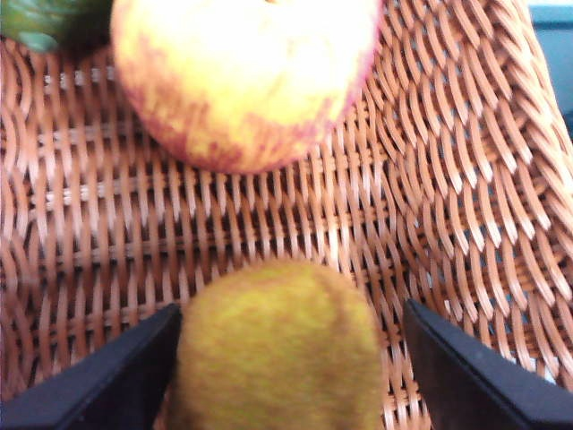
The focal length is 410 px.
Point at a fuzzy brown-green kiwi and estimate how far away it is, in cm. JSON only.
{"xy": [278, 350], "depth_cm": 9.0}
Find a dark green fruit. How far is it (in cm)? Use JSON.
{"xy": [45, 18], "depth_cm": 11.6}
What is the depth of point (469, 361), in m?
0.085
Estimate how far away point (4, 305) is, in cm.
12.0
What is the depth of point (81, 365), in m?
0.086
